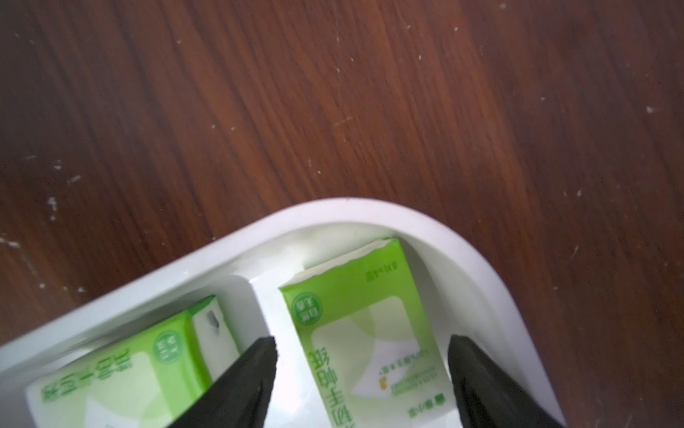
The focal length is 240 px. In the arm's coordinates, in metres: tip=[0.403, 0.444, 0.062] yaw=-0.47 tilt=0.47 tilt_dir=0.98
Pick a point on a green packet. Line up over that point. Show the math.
Green packet: at (357, 312)
Going straight down, the gripper lands at: (362, 345)
Error right in the image ≈ -0.003 m
Error up in the image ≈ 0.013 m
Image right, in the arm's axes = (cos(yaw), sin(yaw)) = (cos(-0.47), sin(-0.47)) = (0.892, -0.453)
Image up, in the arm's axes = (-sin(yaw), cos(yaw)) = (0.453, 0.892)
Move = error right × image right + error up × image up = -0.003 × (0.892, -0.453) + 0.013 × (0.453, 0.892) = (0.003, 0.013) m
New position = tip + move = (0.403, 0.444) + (0.003, 0.013) = (0.406, 0.457) m
Length of the move = √(0.003² + 0.013²) = 0.013 m
Lined up to begin with (within 0.02 m)? 0.013 < 0.02, so yes
